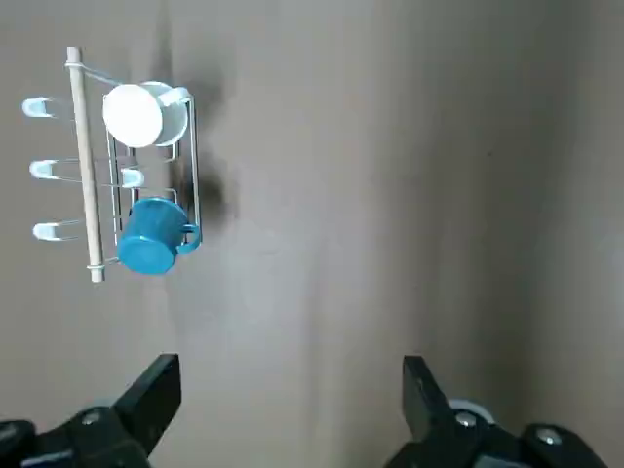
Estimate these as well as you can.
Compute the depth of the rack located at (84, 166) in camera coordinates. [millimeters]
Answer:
It's roughly 393 mm from the lens.
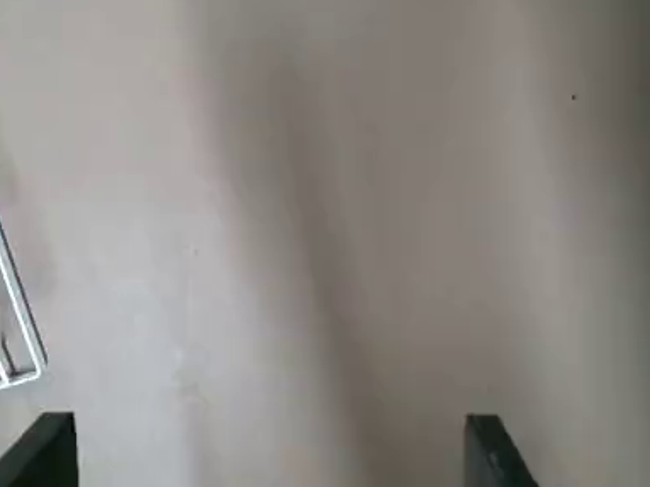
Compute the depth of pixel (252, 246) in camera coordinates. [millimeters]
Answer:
It's roughly 480 mm from the lens.
